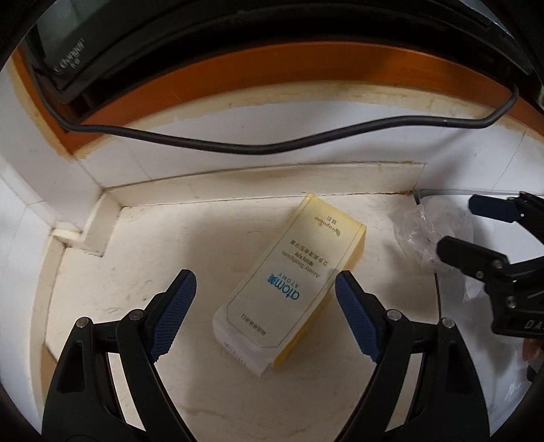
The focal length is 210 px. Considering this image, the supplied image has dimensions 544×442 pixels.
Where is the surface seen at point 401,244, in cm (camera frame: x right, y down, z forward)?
(12.5, 2.8, 16.3)

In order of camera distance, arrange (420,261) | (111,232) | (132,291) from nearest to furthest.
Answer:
(420,261) → (132,291) → (111,232)

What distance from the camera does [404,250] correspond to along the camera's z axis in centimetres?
16.0

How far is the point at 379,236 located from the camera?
17.4 cm

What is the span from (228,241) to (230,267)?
27mm

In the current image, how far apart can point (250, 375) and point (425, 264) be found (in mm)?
181

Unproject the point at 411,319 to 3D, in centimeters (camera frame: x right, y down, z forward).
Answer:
(12.4, 8.9, 12.9)

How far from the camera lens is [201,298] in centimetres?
17.7

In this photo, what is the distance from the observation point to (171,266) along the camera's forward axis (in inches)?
7.87

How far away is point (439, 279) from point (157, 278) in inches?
11.24

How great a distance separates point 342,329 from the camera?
0.462ft

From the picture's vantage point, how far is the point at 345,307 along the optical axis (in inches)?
3.80

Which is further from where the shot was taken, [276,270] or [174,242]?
[174,242]

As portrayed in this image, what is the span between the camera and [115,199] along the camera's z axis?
0.898 ft

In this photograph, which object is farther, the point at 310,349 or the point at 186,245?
the point at 186,245

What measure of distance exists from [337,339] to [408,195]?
0.17 meters

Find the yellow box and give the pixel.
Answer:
(291, 285)

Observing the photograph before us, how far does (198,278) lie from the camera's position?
0.19 meters
